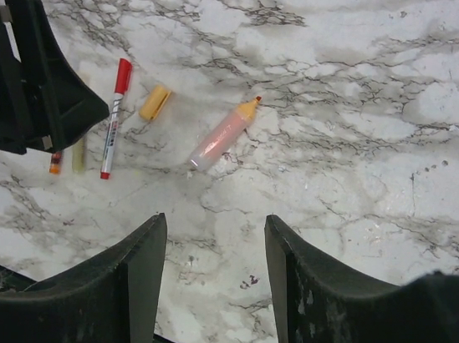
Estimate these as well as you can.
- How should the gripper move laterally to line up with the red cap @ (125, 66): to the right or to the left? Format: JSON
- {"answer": "left"}
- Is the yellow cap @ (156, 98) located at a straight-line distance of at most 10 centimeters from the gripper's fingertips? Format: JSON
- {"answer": false}
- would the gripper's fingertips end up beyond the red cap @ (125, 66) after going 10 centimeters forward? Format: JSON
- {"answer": false}
